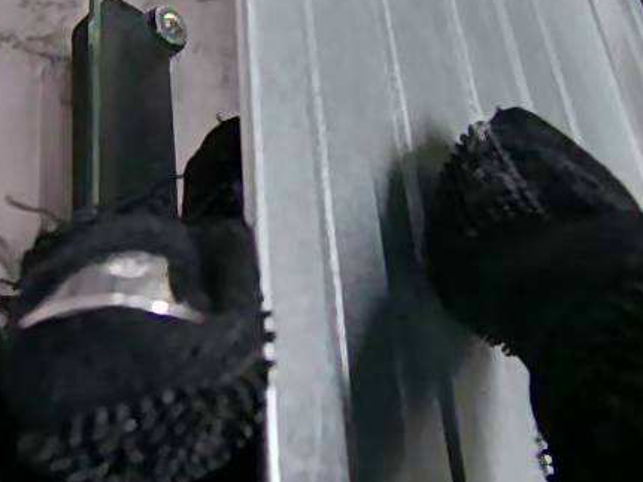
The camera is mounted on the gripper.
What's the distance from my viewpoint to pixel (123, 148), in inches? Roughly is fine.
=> approx. 7 in
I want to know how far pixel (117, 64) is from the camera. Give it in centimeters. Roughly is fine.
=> approx. 19 cm
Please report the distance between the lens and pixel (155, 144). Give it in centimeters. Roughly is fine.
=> approx. 19 cm
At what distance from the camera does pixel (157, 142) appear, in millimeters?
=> approx. 192 mm
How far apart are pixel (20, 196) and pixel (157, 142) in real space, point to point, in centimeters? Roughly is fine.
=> approx. 3 cm
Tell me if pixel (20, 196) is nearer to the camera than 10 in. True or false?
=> true
